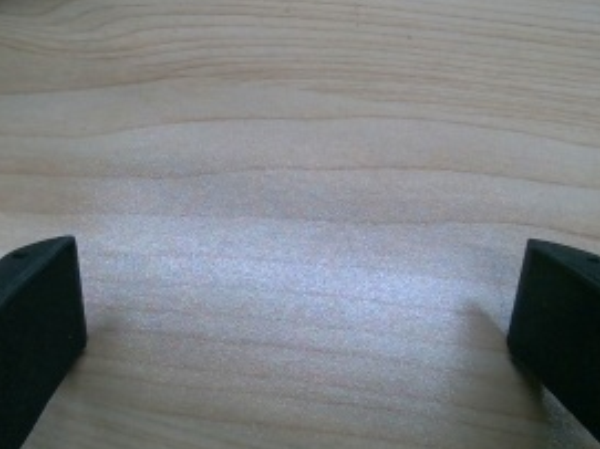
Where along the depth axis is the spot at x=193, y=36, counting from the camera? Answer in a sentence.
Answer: The depth is 105 mm.
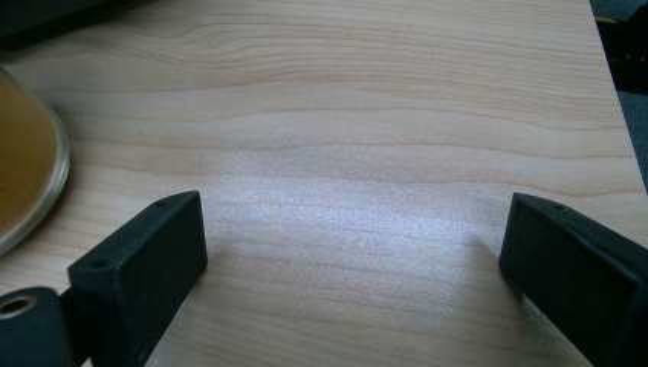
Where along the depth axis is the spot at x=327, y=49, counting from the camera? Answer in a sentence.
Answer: The depth is 107 mm.
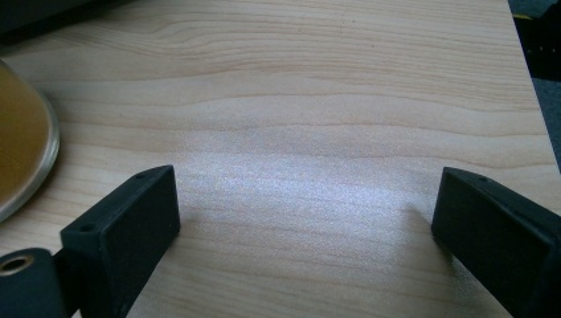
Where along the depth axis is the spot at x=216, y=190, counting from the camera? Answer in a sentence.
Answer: The depth is 80 mm.
